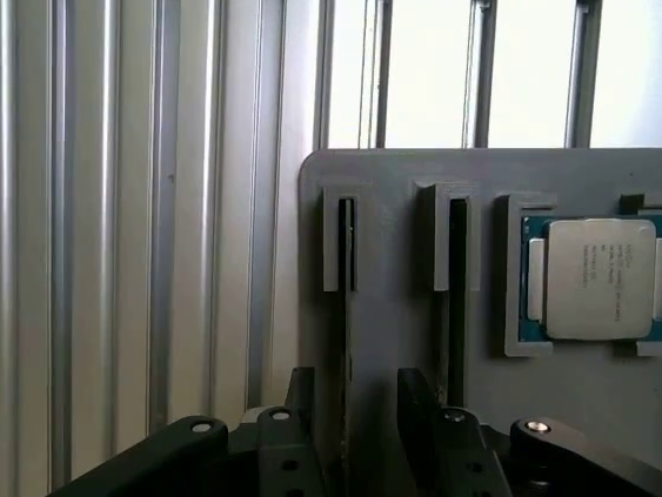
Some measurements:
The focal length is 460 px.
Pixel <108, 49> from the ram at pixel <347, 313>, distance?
The distance is about 5.4 inches.
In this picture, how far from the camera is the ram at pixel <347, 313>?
I'd say 6.0 inches.
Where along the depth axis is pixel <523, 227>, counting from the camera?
It's about 6.4 inches away.
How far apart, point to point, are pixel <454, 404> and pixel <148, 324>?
About 4.7 inches apart.
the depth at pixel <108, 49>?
Somewhere near 7.0 inches.
